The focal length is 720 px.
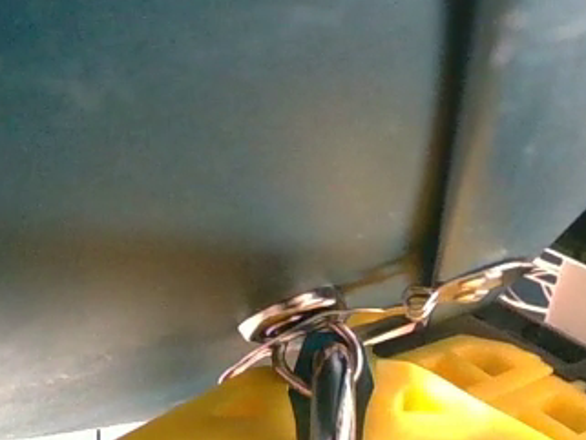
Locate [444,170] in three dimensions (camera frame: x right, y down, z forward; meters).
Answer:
(0.015, -0.005, 0.070)

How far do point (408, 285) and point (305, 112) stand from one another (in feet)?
0.14

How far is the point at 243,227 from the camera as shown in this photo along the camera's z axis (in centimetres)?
6.4

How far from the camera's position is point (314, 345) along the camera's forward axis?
8.5 cm

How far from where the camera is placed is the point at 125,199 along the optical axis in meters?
0.05

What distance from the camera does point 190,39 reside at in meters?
0.04

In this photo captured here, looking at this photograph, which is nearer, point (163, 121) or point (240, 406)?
point (163, 121)

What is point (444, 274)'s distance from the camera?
9.3cm

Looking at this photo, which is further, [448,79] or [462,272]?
[462,272]

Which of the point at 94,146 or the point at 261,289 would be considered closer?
the point at 94,146

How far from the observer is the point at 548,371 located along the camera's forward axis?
0.15m

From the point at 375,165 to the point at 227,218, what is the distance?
14mm

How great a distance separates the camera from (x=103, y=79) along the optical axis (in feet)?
0.14

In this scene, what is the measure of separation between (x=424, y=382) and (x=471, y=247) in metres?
0.02

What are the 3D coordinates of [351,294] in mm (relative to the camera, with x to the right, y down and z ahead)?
(7, 9, 86)

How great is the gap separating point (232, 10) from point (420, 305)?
0.06 m

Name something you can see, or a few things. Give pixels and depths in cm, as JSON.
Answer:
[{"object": "shiny shackle", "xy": [334, 435], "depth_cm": 7.4}]

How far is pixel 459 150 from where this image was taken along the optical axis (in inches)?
2.61
